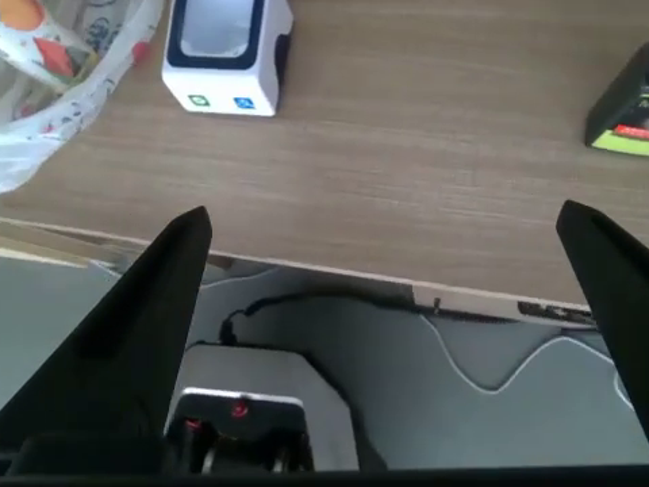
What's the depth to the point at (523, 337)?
Roughly 41.3in.

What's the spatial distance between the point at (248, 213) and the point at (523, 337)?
Roughly 34.9in.

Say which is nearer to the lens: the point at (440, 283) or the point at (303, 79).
The point at (440, 283).

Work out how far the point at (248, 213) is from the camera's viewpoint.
Roughly 16.4in.

